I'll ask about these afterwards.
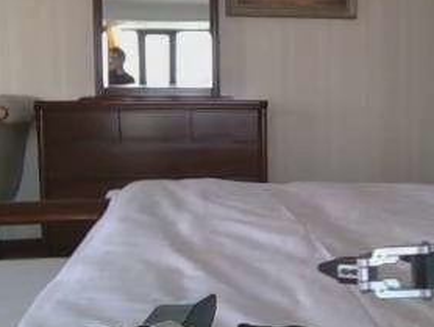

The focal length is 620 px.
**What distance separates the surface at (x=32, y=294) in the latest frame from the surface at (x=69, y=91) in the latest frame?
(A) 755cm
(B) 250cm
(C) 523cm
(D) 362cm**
(B)

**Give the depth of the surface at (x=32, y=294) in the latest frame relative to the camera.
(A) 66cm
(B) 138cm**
(B)

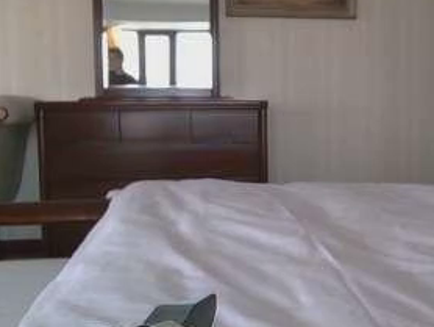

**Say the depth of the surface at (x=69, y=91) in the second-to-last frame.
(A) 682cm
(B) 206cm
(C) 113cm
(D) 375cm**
(D)

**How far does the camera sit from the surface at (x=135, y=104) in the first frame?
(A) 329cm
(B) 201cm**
(A)

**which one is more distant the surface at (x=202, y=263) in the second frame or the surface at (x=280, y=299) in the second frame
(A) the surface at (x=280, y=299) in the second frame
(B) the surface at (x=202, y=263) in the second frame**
(B)

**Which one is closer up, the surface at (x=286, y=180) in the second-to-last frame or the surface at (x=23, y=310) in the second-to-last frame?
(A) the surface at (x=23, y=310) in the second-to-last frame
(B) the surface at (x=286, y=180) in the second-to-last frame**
(A)

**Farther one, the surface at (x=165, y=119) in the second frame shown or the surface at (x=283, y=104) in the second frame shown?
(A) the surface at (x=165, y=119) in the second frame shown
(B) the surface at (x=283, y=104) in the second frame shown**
(B)

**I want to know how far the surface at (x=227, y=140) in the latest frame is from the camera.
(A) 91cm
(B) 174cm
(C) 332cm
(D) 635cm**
(C)

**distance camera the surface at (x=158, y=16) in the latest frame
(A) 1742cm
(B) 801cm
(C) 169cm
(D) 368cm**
(D)

